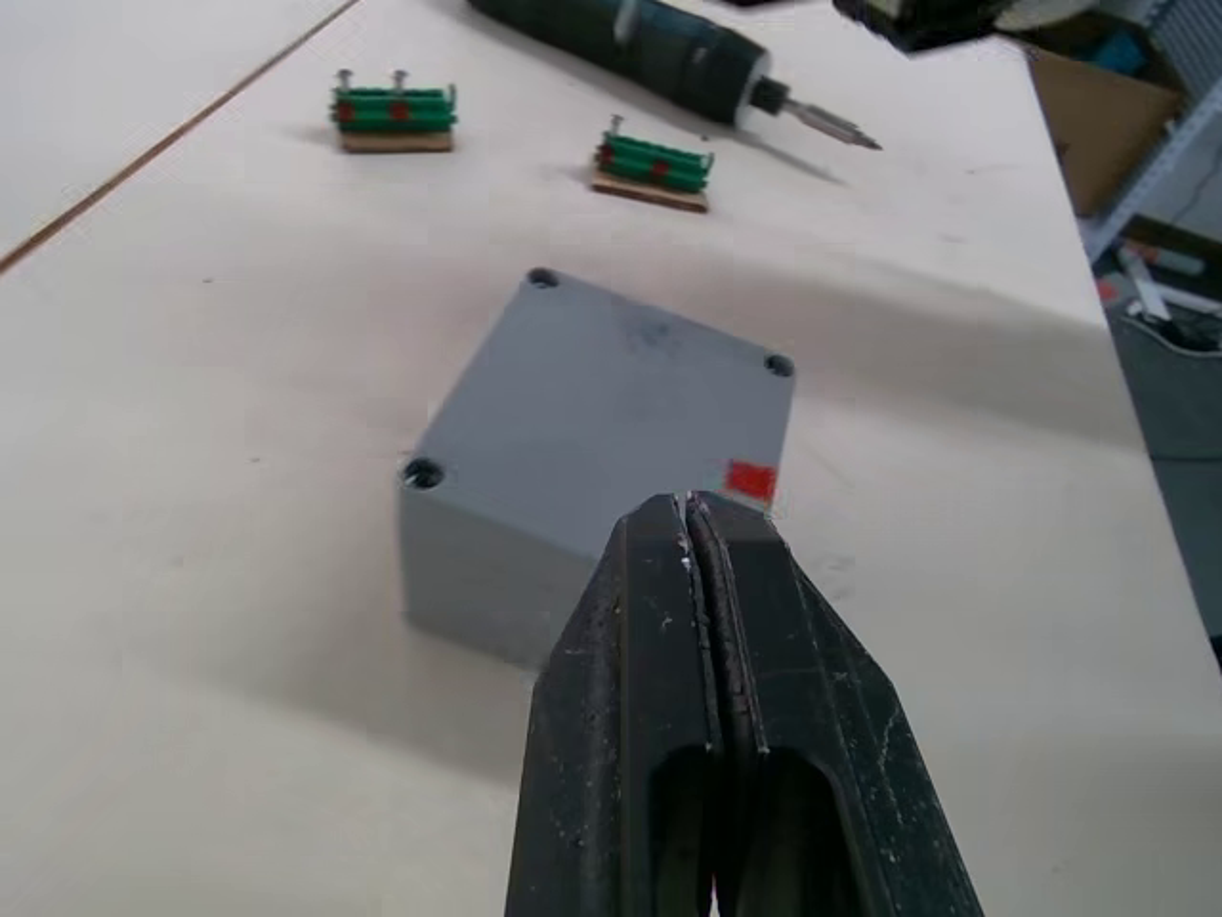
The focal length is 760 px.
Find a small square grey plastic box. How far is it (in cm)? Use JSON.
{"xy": [590, 447], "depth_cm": 15.1}
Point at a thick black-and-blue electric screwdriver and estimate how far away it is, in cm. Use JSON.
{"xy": [642, 41], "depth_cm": 35.1}
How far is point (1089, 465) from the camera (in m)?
0.275
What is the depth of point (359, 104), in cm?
28.1
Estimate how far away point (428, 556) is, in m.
0.151
